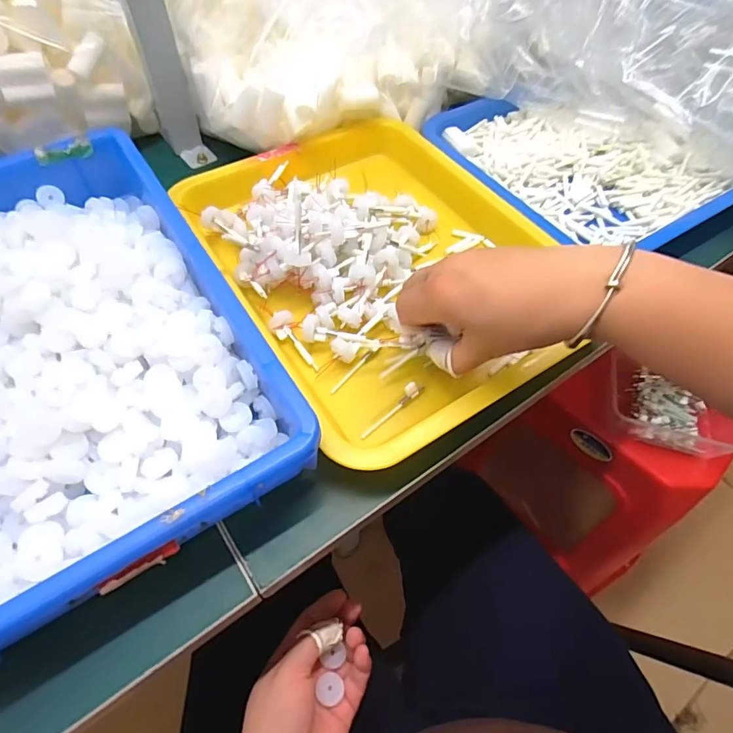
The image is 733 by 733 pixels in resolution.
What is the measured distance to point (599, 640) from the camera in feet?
1.508

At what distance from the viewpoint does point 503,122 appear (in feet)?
1.727

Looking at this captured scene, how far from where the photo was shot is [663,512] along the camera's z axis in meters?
0.599

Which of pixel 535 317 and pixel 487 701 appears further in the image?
pixel 487 701

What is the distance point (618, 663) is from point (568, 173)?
48.0 centimetres

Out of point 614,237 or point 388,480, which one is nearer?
point 388,480

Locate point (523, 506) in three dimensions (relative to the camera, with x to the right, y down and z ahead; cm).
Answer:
(34.6, 30.9, 105.2)

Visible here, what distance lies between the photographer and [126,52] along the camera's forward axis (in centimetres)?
44.8

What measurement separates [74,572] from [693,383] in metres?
0.322

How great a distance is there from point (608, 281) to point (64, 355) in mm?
339

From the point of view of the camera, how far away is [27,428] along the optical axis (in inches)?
11.15

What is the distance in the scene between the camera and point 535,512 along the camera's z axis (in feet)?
3.429

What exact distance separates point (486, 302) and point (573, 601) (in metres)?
0.374

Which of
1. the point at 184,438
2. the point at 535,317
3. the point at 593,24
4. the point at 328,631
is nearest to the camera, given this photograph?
the point at 535,317

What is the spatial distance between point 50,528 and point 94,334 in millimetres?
124

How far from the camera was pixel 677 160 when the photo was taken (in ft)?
1.596

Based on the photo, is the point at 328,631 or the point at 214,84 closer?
the point at 328,631

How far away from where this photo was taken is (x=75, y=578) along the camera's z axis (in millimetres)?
226

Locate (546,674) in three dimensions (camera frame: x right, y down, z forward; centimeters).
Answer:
(14.3, 24.5, 38.0)

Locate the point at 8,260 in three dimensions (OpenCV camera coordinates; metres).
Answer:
(-0.249, -0.074, 0.332)

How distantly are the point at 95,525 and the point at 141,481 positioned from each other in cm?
3.2

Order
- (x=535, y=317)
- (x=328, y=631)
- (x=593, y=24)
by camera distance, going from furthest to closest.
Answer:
(x=593, y=24)
(x=328, y=631)
(x=535, y=317)

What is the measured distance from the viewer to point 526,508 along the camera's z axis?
3.453 feet
